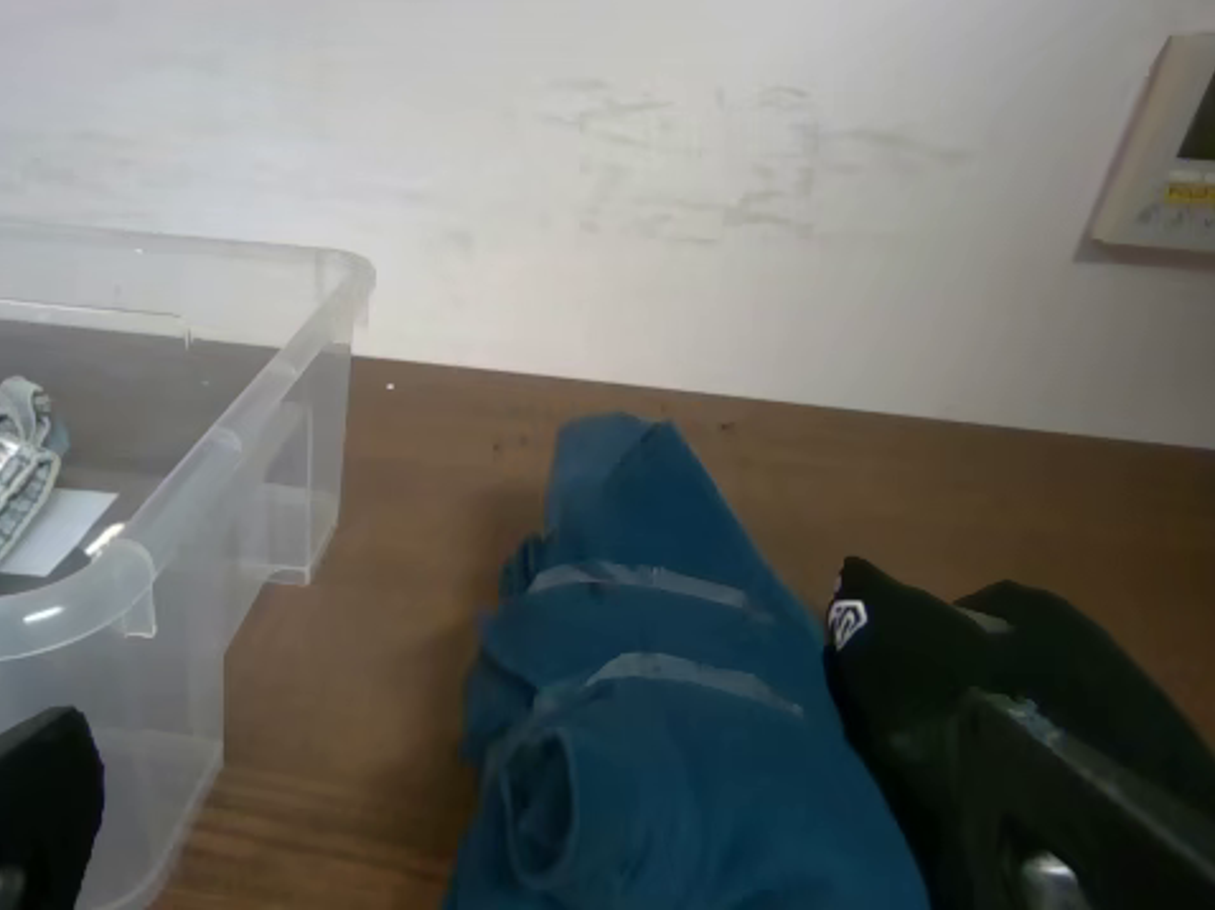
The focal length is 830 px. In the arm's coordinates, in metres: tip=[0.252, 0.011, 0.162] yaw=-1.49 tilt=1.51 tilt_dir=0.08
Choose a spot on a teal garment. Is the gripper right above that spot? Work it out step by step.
Teal garment: at (682, 794)
Going straight down, the gripper lands: below the picture
Gap right in the picture ≈ 0.052 m
Gap up in the picture ≈ 0.070 m
Picture right, in the arm's axes = (cos(yaw), sin(yaw)) = (cos(-1.49), sin(-1.49)) = (0.081, -0.997)
Picture up, in the arm's axes = (-sin(yaw), cos(yaw)) = (0.997, 0.081)
Move = gap right × picture right + gap up × picture up = 0.052 × (0.081, -0.997) + 0.070 × (0.997, 0.081) = (0.074, -0.046) m
Target = tip + move = (0.252, 0.011) + (0.074, -0.046) = (0.326, -0.035) m
Distance to move = √(0.074² + (-0.046)²) = 0.087 m
Lined up (within 0.02 m)? 0.087 ≥ 0.02, so no
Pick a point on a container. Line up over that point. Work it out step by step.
Container: at (179, 336)
Going straight down, the gripper lands: below the picture
Gap right in the picture ≈ -0.159 m
Gap up in the picture ≈ 0.331 m
Picture right, in the arm's axes = (cos(yaw), sin(yaw)) = (cos(-1.49), sin(-1.49)) = (0.081, -0.997)
Picture up, in the arm's axes = (-sin(yaw), cos(yaw)) = (0.997, 0.081)
Move = gap right × picture right + gap up × picture up = -0.159 × (0.081, -0.997) + 0.331 × (0.997, 0.081) = (0.317, 0.185) m
Target = tip + move = (0.252, 0.011) + (0.317, 0.185) = (0.569, 0.196) m
Distance to move = √(0.317² + 0.185²) = 0.367 m
Lined up before the move (within 0.02 m)? 0.367 ≥ 0.02, so no
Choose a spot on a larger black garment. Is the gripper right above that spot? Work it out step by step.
Larger black garment: at (918, 651)
Going straight down, the gripper lands: below the picture
Gap right in the picture ≈ 0.165 m
Gap up in the picture ≈ 0.165 m
Picture right, in the arm's axes = (cos(yaw), sin(yaw)) = (cos(-1.49), sin(-1.49)) = (0.081, -0.997)
Picture up, in the arm's axes = (-sin(yaw), cos(yaw)) = (0.997, 0.081)
Move = gap right × picture right + gap up × picture up = 0.165 × (0.081, -0.997) + 0.165 × (0.997, 0.081) = (0.178, -0.151) m
Target = tip + move = (0.252, 0.011) + (0.178, -0.151) = (0.430, -0.140) m
Distance to move = √(0.178² + (-0.151)²) = 0.233 m
Lined up (within 0.02 m)? 0.233 ≥ 0.02, so no
